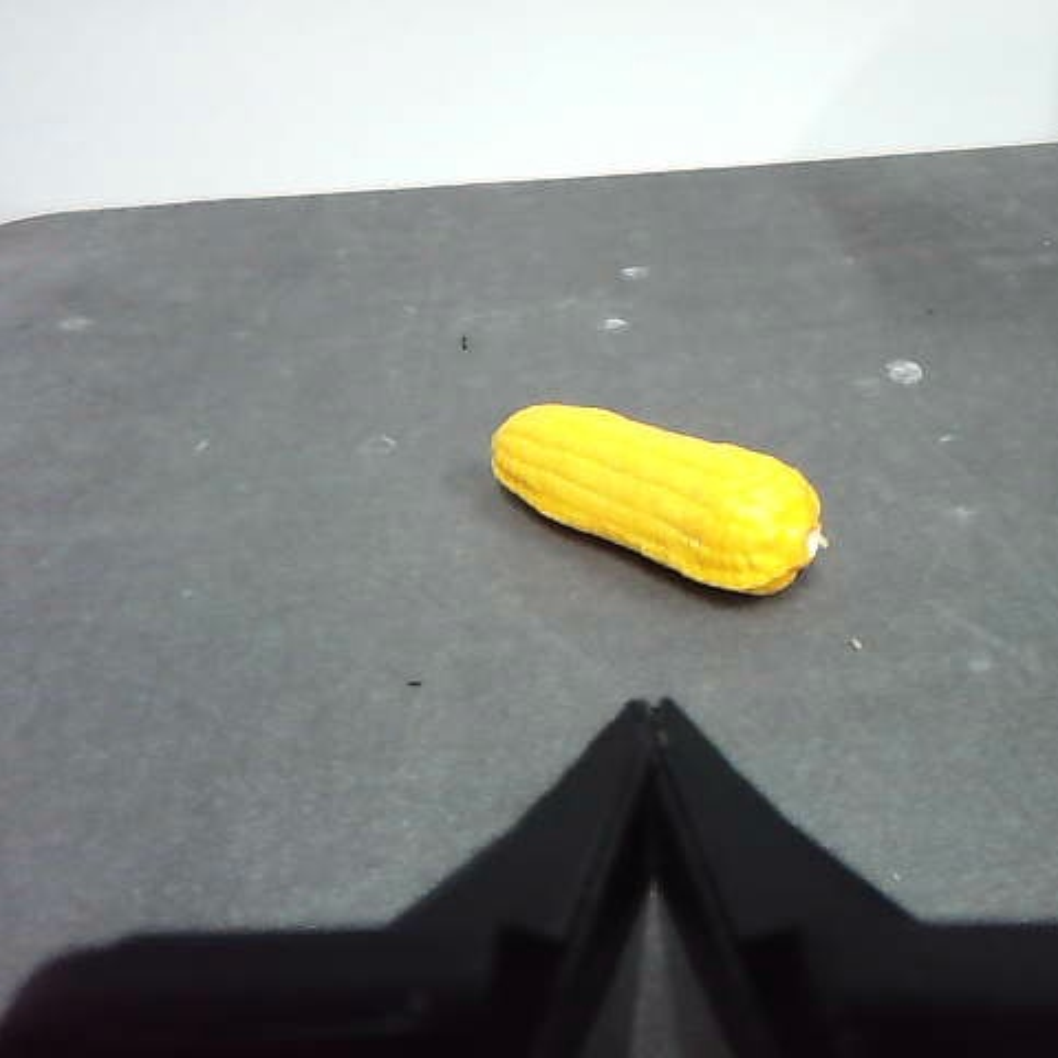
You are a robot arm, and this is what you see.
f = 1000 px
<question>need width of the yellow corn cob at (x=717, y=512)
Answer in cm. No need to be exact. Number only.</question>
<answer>4</answer>
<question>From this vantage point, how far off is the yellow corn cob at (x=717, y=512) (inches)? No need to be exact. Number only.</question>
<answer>12</answer>
